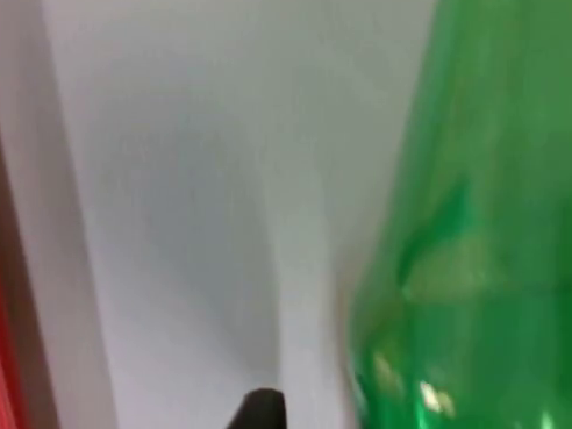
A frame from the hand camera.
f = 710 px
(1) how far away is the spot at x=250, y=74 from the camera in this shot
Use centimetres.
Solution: roughly 13.0 centimetres
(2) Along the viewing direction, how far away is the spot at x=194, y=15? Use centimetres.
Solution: roughly 12.9 centimetres
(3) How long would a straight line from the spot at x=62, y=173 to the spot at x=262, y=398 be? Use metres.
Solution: roughly 0.060 metres
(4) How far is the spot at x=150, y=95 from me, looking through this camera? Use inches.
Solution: roughly 5.2 inches
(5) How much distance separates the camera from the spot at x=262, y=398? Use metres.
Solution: roughly 0.113 metres
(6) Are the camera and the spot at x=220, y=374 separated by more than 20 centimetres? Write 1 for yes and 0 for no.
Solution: 0
